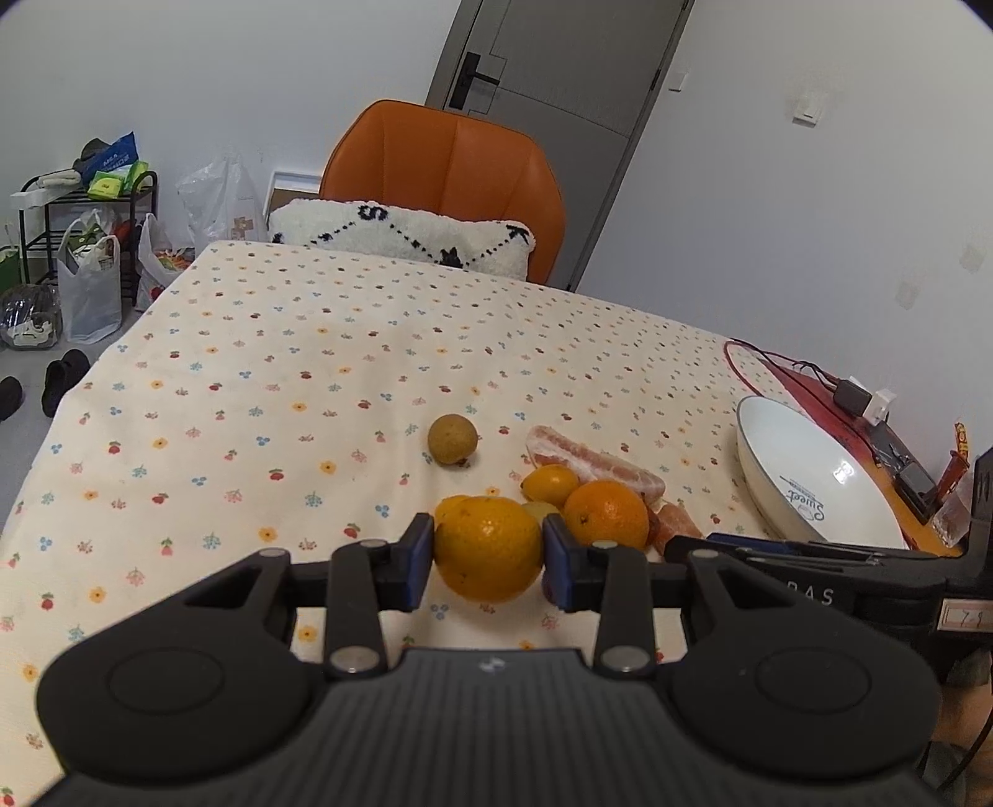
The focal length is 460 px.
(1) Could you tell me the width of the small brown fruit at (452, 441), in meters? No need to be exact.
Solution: That'd be about 0.03 m.
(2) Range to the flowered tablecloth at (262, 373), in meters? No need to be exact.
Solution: Its depth is about 0.25 m.
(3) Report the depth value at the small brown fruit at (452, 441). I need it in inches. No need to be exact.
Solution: Maybe 9 in.
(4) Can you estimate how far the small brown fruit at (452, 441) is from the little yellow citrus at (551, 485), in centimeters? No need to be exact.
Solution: Straight line: 6 cm.
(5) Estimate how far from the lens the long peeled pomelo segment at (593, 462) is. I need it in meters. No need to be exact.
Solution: It's 0.25 m away.
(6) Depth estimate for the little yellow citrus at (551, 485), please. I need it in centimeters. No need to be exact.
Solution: It's roughly 23 cm from the lens.
